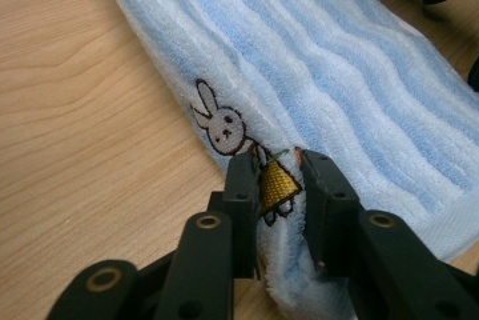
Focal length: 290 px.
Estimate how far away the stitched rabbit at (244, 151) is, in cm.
9.8
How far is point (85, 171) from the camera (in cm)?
11.3
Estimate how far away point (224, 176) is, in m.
0.110
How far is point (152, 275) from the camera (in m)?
0.065
